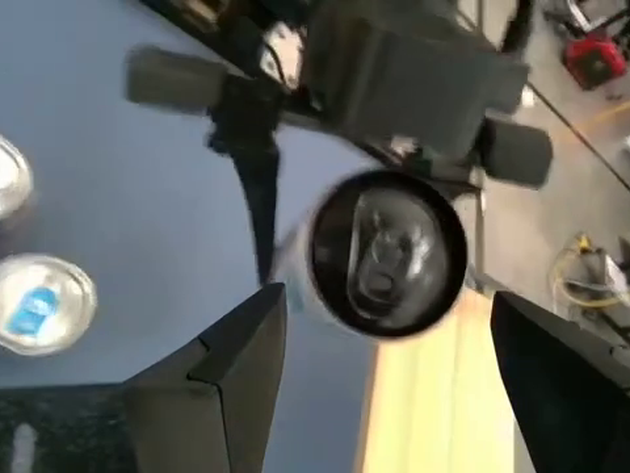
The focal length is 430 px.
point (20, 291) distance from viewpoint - 22.7 cm
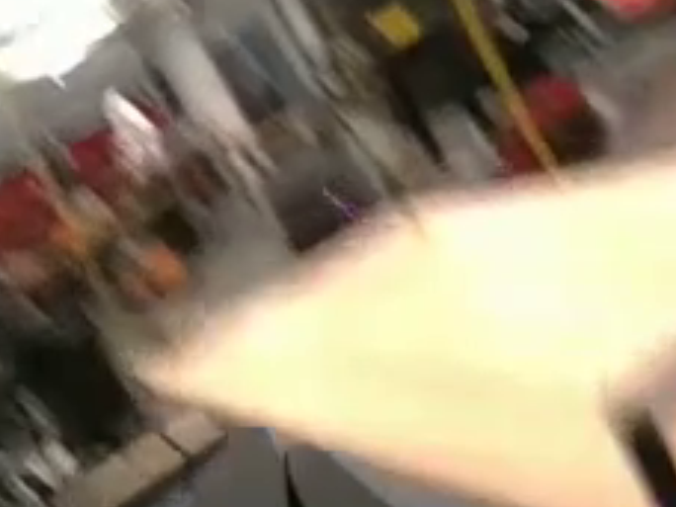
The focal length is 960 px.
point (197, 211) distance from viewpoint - 536.4 cm
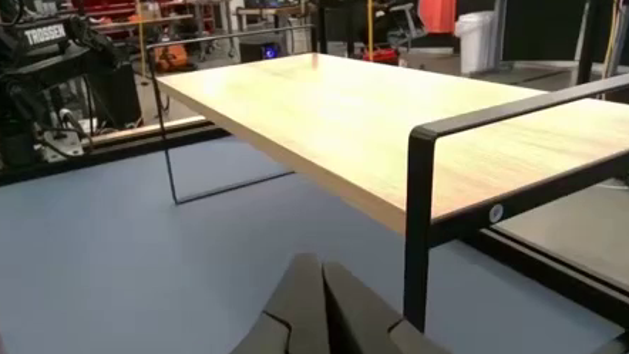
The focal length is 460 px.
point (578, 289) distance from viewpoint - 36.0 cm
